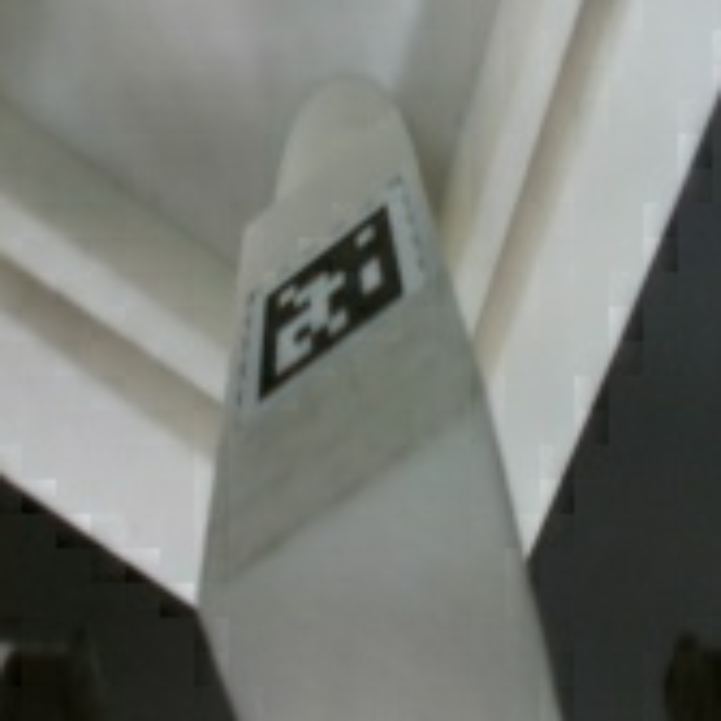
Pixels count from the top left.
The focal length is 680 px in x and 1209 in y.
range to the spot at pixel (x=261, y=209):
16 cm
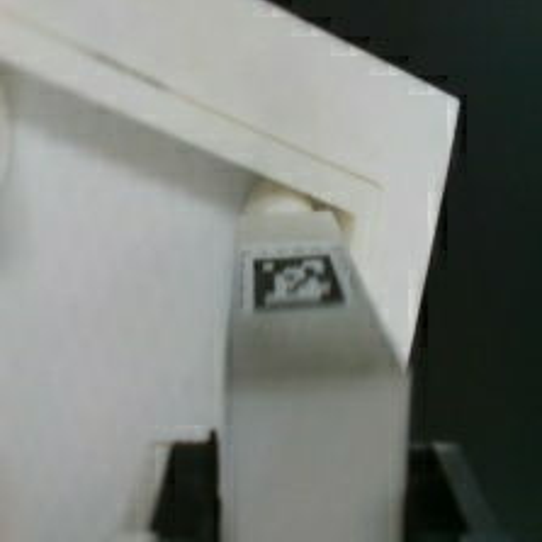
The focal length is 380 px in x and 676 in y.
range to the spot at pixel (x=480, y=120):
15 cm
